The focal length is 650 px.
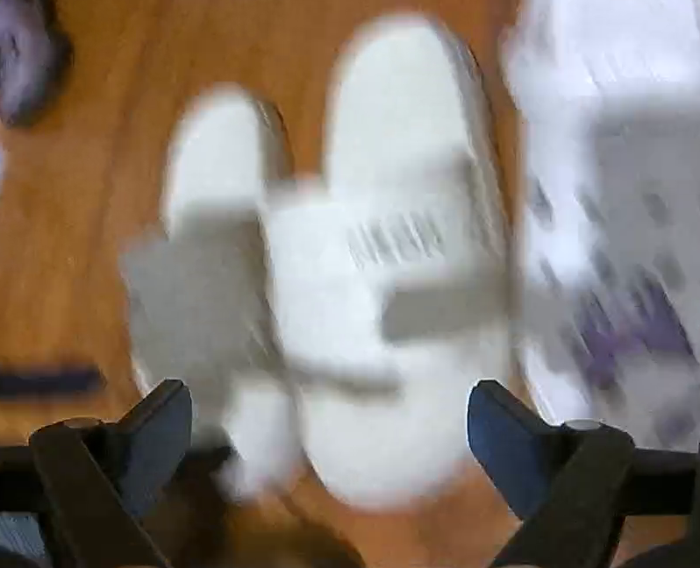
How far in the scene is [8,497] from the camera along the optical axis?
82 millimetres

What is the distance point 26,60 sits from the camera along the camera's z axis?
2.062 ft

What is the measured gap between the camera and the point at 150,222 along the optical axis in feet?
1.632

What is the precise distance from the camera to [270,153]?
41.6cm

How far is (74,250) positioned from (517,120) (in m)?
0.394

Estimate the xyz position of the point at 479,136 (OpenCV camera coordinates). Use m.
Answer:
(0.069, -0.078, 0.338)

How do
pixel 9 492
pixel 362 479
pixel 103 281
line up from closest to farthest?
pixel 9 492 < pixel 362 479 < pixel 103 281

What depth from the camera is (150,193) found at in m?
0.507

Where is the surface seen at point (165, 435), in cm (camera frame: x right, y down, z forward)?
(-3.5, 2.9, 12.0)

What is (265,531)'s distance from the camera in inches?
14.53

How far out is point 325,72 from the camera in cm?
44.3

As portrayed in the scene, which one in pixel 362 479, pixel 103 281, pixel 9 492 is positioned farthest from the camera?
pixel 103 281

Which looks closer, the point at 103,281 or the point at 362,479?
the point at 362,479

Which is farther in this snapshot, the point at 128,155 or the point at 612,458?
the point at 128,155

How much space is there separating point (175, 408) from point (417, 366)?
192mm

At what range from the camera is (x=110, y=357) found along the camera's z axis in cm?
48.0

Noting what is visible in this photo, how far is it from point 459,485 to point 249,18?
39.6cm

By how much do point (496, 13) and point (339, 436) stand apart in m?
0.271

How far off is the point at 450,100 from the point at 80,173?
38.4 cm

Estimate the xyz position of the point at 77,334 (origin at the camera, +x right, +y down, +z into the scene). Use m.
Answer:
(-0.225, 0.044, 0.510)

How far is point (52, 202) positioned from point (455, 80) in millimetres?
424

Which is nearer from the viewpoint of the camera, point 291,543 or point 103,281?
point 291,543

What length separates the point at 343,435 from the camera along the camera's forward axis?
32.0cm
